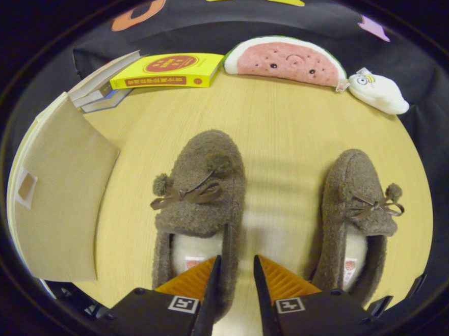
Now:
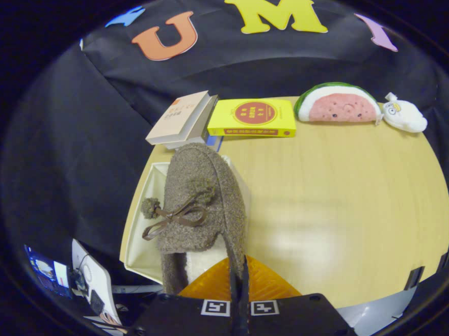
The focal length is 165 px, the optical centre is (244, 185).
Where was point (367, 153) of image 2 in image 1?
[315, 115]
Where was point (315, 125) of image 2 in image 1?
[245, 78]
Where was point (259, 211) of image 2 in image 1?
[116, 182]
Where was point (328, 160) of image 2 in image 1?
[245, 115]
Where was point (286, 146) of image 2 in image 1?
[188, 97]
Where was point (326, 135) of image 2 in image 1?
[255, 88]
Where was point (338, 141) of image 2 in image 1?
[270, 96]
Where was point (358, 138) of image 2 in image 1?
[305, 98]
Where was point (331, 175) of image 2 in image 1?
[240, 135]
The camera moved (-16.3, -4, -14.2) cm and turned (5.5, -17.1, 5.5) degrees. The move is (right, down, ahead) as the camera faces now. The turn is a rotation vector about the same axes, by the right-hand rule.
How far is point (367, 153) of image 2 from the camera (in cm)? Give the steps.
Same point in image 1: (315, 115)
Lens distortion: too large to triangulate
Estimated depth ≈ 38.0 cm
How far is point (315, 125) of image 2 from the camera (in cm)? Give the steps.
Same point in image 1: (245, 78)
Lens distortion: too large to triangulate
Estimated depth ≈ 47.2 cm
